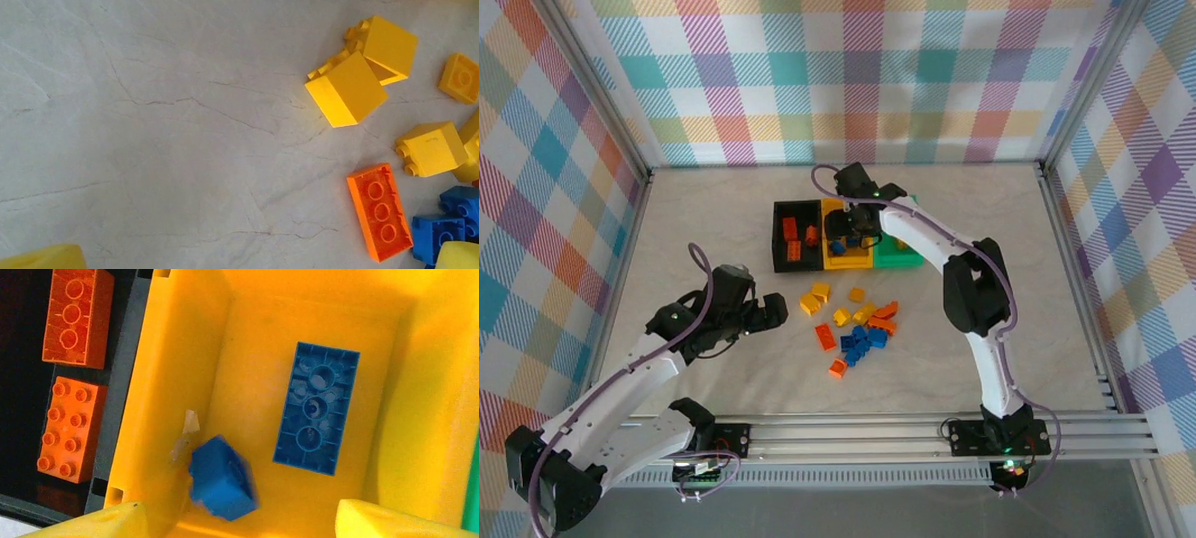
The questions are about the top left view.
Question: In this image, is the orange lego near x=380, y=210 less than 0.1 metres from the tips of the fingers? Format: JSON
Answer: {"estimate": false}

